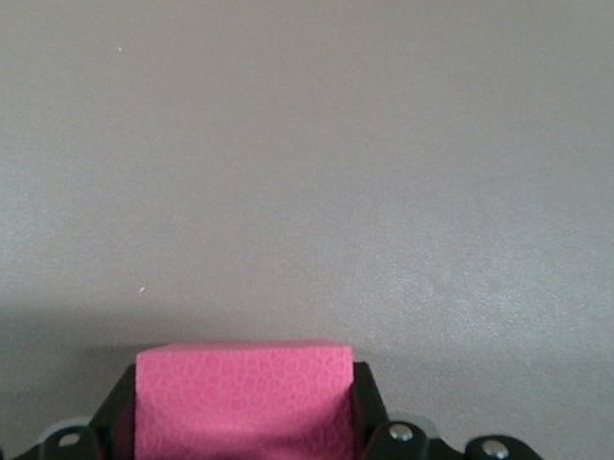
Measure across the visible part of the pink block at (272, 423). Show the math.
Physical size ≈ 5.7 cm
Edges: (137, 423), (350, 423)
Size in pixels = 350 - 137 = 213 px
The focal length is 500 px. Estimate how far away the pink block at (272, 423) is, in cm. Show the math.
Depth = focal length × physical size / size in pixels = 500 × 5.7 / 213 = 13.4 cm
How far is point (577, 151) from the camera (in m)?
0.219
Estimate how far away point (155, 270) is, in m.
0.199
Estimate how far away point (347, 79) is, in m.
0.222
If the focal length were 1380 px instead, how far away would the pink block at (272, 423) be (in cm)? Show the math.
Depth = focal length × physical size / size in pixels = 1380 × 5.7 / 213 = 36.9 cm
